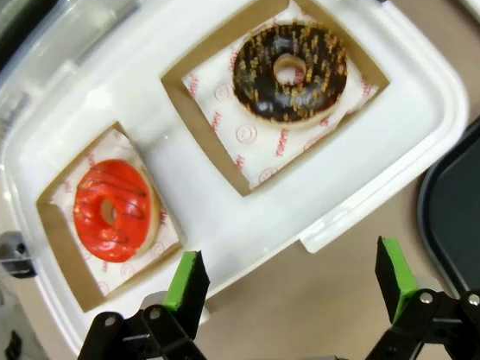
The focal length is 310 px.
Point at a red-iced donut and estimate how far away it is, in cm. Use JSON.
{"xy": [117, 205], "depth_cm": 23.9}
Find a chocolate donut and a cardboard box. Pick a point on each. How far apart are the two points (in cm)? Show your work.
Chocolate donut: at (305, 45), depth ≈ 23.6 cm
Cardboard box: at (273, 2), depth ≈ 25.5 cm
Offset in the image plane ≈ 5.5 cm
Depth offset = 25.5 − 23.6 = 1.9 cm
Distance = √(offset in the image plane² + depth offset²) = √(5.5² + 1.9²) = 5.8 cm
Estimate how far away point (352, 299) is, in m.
0.236
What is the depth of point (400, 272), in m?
0.103
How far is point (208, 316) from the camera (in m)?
0.256
